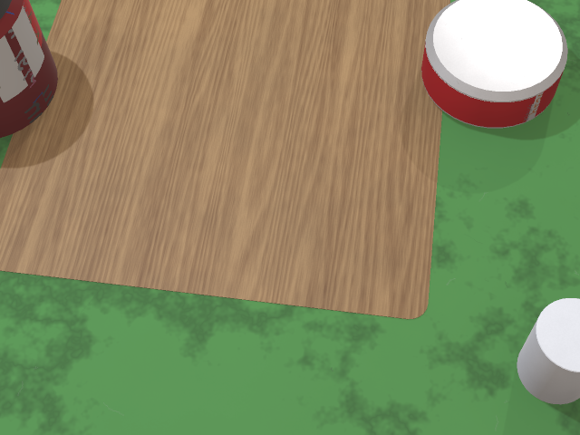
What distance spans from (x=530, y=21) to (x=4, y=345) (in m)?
0.362

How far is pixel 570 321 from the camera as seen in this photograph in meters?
0.425

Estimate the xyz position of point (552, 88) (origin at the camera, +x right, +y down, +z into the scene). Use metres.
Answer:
(0.156, -0.077, 0.522)

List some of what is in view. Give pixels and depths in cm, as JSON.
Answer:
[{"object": "can", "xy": [493, 61], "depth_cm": 52.2}]

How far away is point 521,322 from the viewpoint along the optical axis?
0.477 meters

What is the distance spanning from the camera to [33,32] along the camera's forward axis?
0.515 m

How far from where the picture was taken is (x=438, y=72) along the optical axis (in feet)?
1.718

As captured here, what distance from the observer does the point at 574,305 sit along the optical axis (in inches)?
16.87

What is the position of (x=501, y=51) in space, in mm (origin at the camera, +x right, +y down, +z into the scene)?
(126, -99, 525)

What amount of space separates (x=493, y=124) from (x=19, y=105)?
0.286 metres

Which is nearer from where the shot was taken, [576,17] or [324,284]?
[324,284]

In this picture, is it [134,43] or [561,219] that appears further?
[134,43]

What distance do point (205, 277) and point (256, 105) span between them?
0.403 ft

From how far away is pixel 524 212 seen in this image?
51.1 centimetres

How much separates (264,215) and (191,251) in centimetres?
4.7

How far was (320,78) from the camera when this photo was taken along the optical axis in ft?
1.851

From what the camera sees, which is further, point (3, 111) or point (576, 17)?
point (576, 17)

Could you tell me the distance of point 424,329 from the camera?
1.566ft
